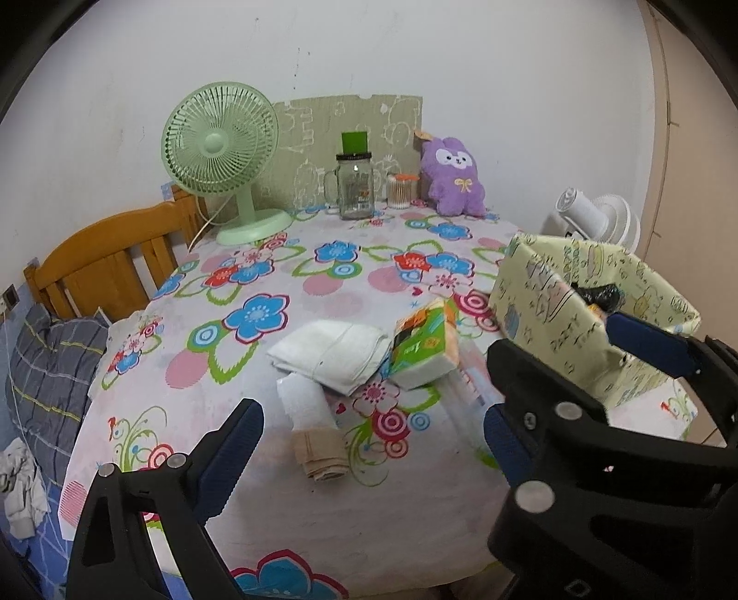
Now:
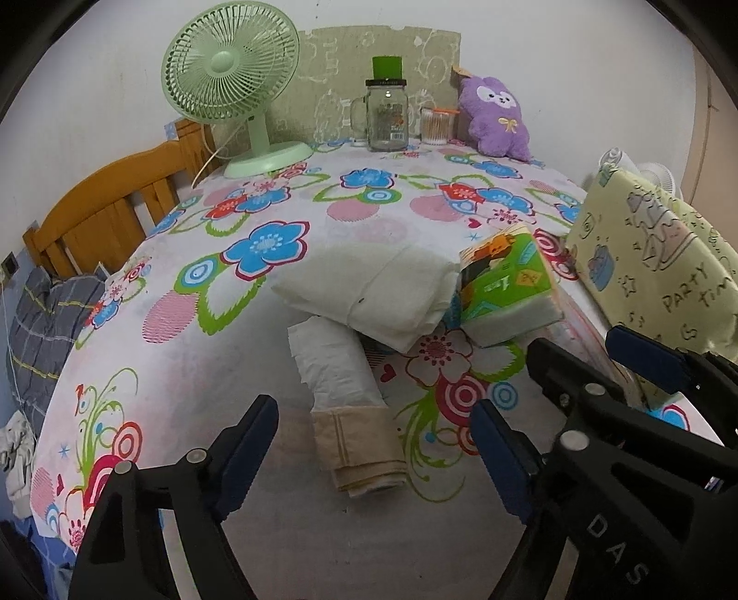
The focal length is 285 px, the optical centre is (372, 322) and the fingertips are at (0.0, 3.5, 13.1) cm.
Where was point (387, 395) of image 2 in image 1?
[340, 422]
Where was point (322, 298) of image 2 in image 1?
[297, 361]
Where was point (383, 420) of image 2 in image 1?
[334, 435]
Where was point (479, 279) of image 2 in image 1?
[403, 343]
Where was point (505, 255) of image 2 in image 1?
[422, 325]
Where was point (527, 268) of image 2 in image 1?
[432, 336]
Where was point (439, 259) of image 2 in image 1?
[375, 331]
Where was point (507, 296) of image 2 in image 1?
[417, 356]
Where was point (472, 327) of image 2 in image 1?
[397, 377]
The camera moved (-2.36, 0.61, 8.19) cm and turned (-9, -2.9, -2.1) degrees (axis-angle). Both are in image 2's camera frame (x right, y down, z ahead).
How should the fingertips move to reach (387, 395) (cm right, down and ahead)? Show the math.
In image 1: (340, 422)
Lens distortion: too large to triangulate
Depth by eye ≈ 13.8 cm
Right of the camera = (x − centre x) × depth / focal length = (387 − 372) × 13.8 / 285 = 0.7 cm
Down from the camera = (y − centre y) × depth / focal length = (395 − 322) × 13.8 / 285 = 3.5 cm
Offset = (right, down, depth) − fingertips = (0.7, 3.5, 13.8) − (0.0, 3.5, 13.1) = (0.7, 0.0, 0.7) cm
Between the fingers? maybe
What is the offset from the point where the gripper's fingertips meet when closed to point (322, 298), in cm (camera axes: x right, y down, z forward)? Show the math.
In image 1: (297, 361)
Lens distortion: too large to triangulate
Depth by eye ≈ 14.2 cm
Right of the camera = (x − centre x) × depth / focal length = (322 − 372) × 14.2 / 285 = -2.5 cm
Down from the camera = (y − centre y) × depth / focal length = (298 − 322) × 14.2 / 285 = -1.2 cm
Offset = (right, down, depth) − fingertips = (-2.5, -1.2, 14.2) − (0.0, 3.5, 13.1) = (-2.5, -4.7, 1.1) cm
Between the fingers? no
